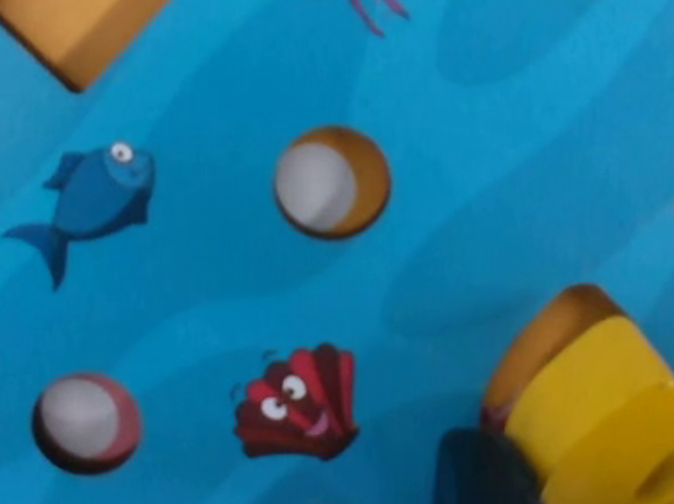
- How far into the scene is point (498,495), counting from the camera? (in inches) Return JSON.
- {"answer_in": 3.9}
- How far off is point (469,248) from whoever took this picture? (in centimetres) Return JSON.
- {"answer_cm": 11.7}
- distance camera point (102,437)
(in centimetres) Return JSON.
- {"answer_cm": 12.0}
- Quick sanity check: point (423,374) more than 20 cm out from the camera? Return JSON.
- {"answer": false}
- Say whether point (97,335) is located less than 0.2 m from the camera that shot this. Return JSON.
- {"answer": true}
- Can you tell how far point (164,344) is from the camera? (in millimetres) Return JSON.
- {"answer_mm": 118}
